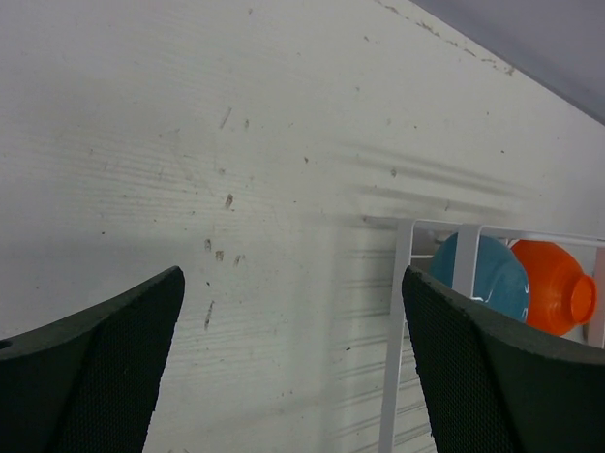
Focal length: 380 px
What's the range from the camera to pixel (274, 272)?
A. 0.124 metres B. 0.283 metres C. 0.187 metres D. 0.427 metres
B.

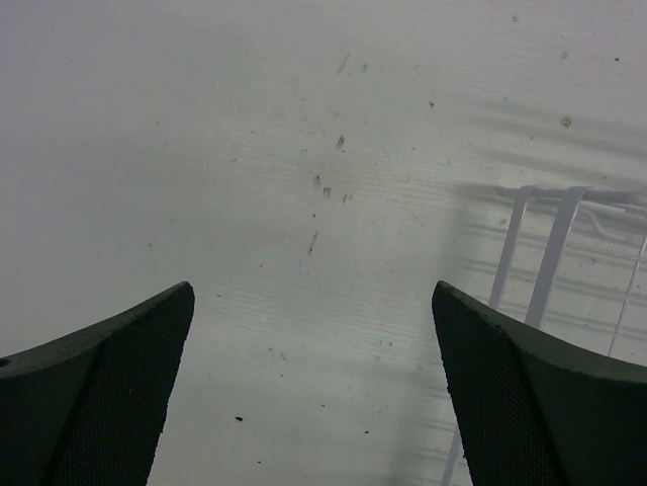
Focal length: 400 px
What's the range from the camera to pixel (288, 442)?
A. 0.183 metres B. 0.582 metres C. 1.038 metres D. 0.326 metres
D.

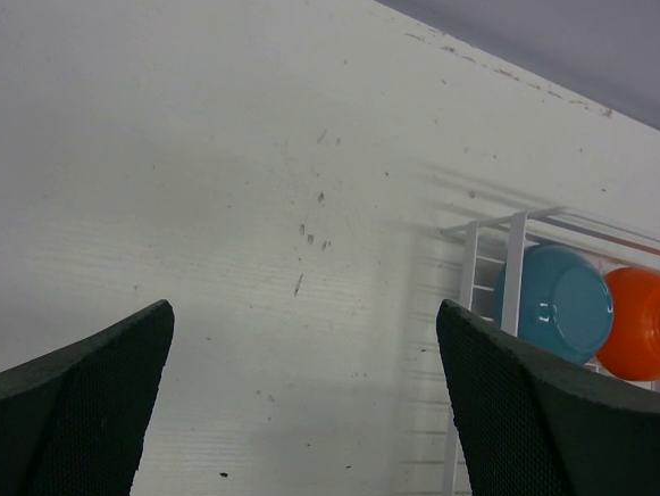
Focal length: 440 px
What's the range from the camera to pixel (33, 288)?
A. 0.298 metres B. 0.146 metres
A.

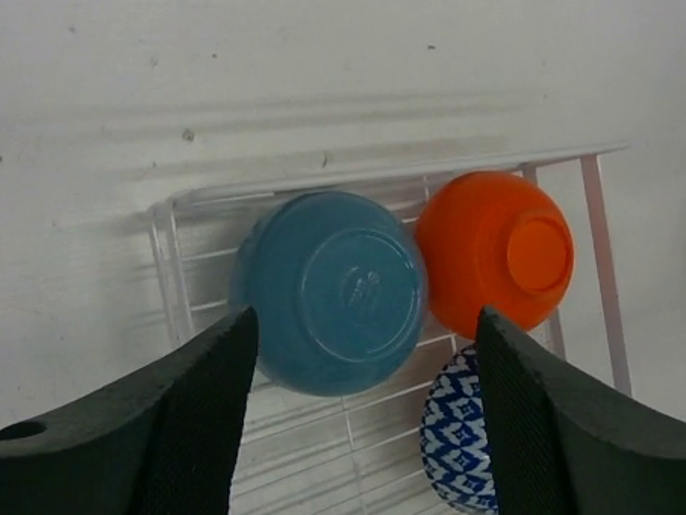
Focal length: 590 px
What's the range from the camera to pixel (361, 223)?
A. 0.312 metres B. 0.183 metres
A.

